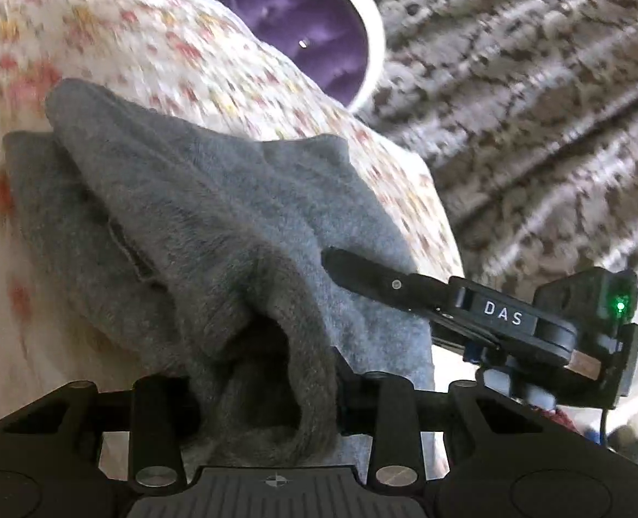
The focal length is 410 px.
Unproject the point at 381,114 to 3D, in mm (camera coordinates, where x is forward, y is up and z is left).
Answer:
(870, 324, -146)

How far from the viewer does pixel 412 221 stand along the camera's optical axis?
666 millimetres

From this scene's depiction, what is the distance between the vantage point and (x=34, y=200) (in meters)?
0.127

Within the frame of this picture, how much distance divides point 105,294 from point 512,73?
0.903 meters

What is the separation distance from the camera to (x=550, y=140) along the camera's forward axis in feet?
2.601

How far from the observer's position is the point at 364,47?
67.6cm

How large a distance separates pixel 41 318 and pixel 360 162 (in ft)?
1.723

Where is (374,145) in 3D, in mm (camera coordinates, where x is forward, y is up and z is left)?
(734, 211, -105)

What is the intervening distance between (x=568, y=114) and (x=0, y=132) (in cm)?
100.8

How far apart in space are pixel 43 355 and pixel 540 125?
1.004 metres

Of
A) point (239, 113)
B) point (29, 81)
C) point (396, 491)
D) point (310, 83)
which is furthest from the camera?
point (310, 83)

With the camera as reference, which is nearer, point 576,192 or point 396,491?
point 396,491

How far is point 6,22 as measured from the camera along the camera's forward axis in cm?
16.9

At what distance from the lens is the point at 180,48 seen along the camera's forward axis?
0.341 meters

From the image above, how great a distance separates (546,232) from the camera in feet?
2.498

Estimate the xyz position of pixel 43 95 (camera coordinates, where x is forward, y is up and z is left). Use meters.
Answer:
(0.178, 0.096, 0.154)

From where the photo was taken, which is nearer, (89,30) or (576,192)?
(89,30)

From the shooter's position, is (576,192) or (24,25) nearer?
(24,25)

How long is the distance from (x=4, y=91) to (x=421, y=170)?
2.706ft

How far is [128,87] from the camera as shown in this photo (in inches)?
9.66

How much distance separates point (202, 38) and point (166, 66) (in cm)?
12.4

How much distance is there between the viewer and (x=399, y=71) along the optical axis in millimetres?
763

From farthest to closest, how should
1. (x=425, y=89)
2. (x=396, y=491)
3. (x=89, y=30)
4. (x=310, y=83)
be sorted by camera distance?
(x=425, y=89) > (x=310, y=83) > (x=89, y=30) > (x=396, y=491)
